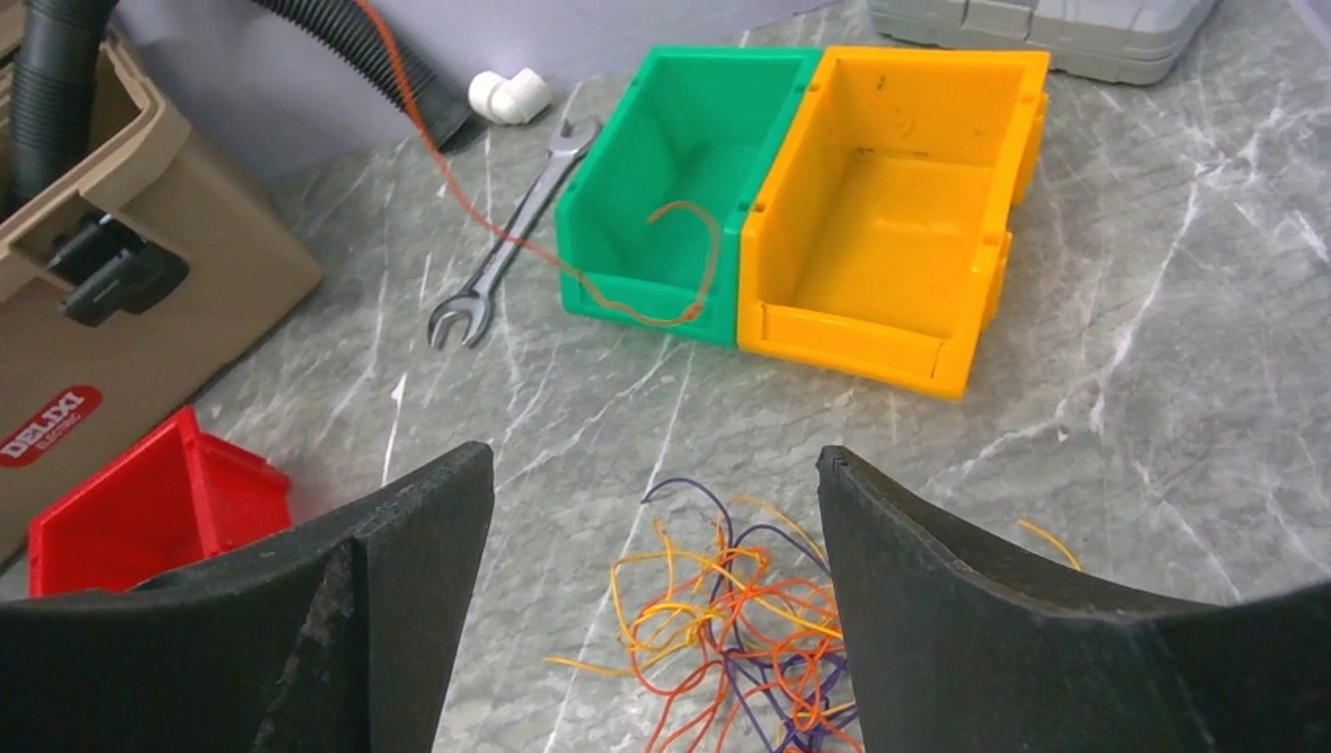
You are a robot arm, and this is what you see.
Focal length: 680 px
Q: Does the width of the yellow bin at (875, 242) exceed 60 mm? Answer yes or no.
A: yes
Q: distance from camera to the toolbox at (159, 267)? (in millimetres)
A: ~417 mm
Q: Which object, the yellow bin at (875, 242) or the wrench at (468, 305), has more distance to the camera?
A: the wrench
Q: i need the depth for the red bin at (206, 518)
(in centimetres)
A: ~37.2 cm
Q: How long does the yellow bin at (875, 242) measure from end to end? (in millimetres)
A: ~183 mm
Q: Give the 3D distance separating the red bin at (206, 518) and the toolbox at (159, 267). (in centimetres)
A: ~16.4 cm
